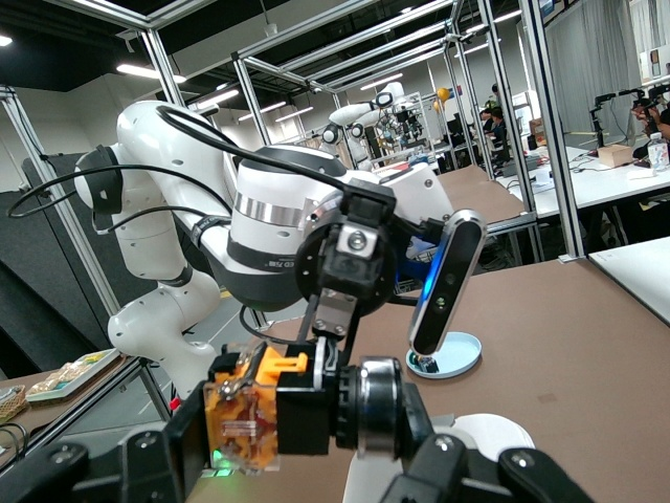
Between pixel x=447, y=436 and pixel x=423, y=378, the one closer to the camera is pixel x=447, y=436.
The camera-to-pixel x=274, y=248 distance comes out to fifteen inches.
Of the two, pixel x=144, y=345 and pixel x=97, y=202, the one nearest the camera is pixel x=97, y=202.
